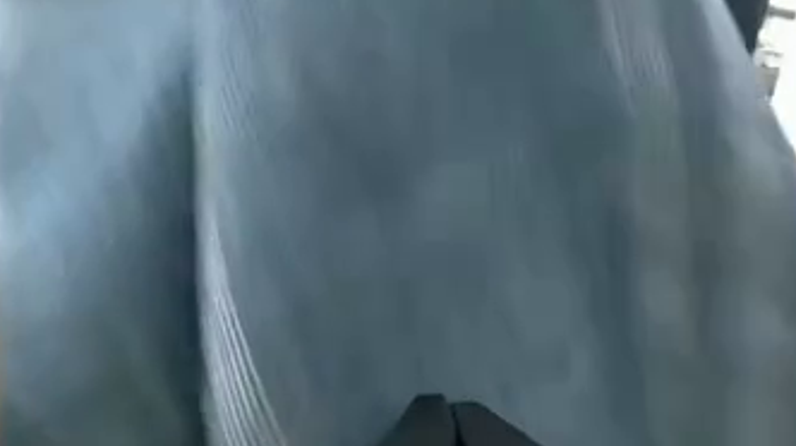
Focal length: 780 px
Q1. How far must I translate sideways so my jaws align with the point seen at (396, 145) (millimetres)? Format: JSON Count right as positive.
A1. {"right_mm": -8}

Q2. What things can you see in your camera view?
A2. I can see a large blurry blue-grey surface that looks like fabric, dark gripper tips, and a bright patch with small unclear objects in the corner.

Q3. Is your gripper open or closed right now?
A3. It looks closed, as its two dark tips are touching or nearly touching.

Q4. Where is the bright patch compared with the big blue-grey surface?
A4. The bright patch is next to the blue-grey surface, beyond its upper right edge.

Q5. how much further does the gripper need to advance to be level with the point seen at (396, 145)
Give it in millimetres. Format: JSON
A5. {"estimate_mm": 14}

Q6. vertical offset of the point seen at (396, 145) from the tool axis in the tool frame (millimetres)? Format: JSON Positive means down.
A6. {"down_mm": -38}

